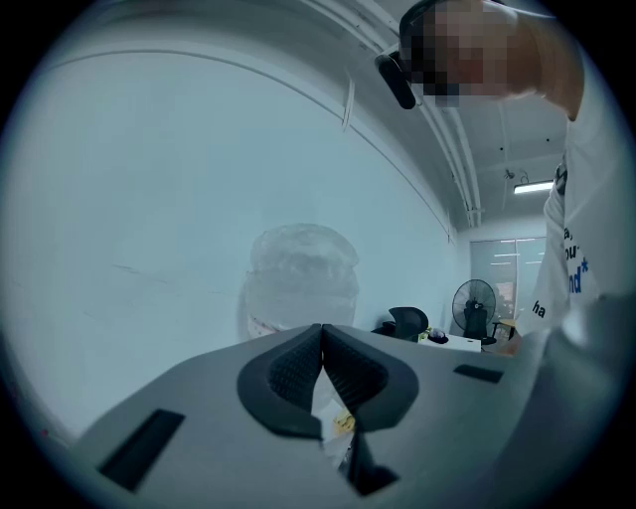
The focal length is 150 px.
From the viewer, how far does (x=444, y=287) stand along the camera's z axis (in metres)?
1.823

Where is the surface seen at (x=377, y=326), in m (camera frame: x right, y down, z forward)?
(0.329, 0.429, 0.782)

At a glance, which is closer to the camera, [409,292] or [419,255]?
[409,292]

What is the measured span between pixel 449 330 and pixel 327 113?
4.033m

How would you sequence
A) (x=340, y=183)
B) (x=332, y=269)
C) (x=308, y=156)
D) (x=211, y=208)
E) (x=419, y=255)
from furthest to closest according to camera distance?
(x=419, y=255)
(x=340, y=183)
(x=308, y=156)
(x=211, y=208)
(x=332, y=269)

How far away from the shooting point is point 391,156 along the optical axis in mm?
992

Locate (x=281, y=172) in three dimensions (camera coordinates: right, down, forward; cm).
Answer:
(-13.9, -29.0, 49.7)

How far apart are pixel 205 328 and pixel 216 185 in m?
0.420

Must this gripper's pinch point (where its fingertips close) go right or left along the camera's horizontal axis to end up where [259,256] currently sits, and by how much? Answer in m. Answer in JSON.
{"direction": "left", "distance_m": 0.119}

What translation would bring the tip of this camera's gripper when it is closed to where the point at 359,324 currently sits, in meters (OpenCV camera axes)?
(0.188, 0.309, 0.584)

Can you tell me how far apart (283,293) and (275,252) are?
7.5 cm

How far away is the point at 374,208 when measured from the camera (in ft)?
2.622

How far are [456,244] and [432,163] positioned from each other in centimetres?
206.0

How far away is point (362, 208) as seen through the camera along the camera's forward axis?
0.739m

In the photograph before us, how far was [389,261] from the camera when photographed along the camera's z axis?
34.08 inches

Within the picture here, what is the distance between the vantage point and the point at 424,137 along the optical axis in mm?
1345

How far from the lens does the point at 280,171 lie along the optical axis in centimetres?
49.5

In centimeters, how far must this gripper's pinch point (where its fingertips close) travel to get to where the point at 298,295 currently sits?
15.4

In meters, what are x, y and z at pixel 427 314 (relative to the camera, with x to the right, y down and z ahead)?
(1.153, 0.669, 1.336)

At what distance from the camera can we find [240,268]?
411 mm

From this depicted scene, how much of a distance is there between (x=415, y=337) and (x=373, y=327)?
403mm

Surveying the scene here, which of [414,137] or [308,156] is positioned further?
[414,137]

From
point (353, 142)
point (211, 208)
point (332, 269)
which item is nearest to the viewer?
point (332, 269)

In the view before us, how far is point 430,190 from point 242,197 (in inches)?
83.99

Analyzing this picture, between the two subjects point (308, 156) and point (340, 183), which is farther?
point (340, 183)

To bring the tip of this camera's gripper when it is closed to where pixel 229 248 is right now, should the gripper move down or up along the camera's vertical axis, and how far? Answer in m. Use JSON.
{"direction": "up", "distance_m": 0.066}

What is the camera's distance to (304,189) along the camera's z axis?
0.549m
